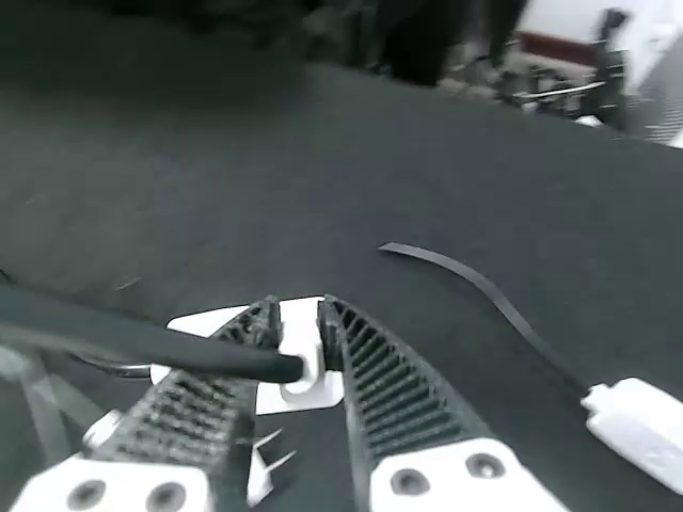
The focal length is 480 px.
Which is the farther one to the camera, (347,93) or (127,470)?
(347,93)

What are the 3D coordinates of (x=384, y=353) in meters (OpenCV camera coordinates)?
(0.011, 0.023, 0.108)

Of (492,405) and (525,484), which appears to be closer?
(525,484)

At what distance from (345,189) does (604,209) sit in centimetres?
16.1

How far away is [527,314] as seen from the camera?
261 mm

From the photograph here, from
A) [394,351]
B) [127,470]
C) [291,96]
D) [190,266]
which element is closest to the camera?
[127,470]

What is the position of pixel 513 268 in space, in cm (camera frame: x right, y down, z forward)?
(10.1, 1.1, 27.6)

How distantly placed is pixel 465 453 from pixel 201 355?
51 millimetres

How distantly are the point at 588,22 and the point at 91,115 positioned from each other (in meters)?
1.30

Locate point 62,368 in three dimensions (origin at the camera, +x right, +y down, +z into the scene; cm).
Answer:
(-13.1, 5.7, 23.4)

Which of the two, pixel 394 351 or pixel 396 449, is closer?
pixel 396 449

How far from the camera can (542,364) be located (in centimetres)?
24.6

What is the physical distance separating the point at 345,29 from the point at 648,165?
261mm

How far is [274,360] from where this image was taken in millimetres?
107

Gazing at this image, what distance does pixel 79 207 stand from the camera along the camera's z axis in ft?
0.94

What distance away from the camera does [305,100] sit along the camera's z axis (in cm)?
34.7

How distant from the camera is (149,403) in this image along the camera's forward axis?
3.51 inches

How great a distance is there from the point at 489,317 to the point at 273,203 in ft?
0.46

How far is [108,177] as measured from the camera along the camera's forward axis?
11.82 inches

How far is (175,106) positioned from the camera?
0.34m

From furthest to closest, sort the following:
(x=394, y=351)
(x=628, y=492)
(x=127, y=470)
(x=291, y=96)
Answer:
(x=291, y=96) > (x=628, y=492) > (x=394, y=351) > (x=127, y=470)

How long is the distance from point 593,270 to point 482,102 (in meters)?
0.15

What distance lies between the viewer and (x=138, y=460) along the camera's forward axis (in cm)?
7.9
